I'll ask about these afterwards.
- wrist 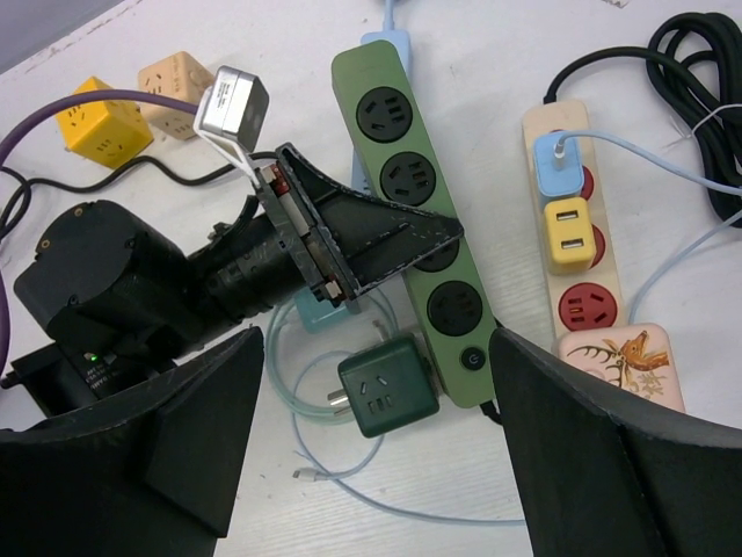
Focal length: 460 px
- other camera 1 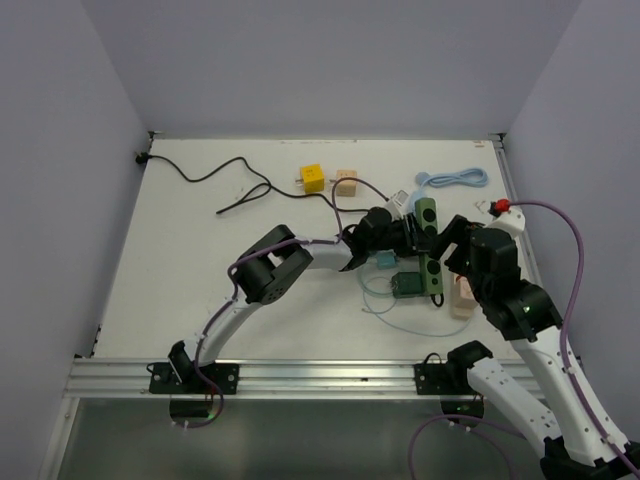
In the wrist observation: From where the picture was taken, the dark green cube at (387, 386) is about 31.1 centimeters away.
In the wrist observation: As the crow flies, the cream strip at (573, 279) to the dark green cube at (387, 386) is 14.8 centimeters.
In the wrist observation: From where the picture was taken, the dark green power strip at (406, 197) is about 29.2 centimeters away.
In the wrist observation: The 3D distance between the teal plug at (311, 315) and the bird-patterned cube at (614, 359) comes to 22.6 centimeters.
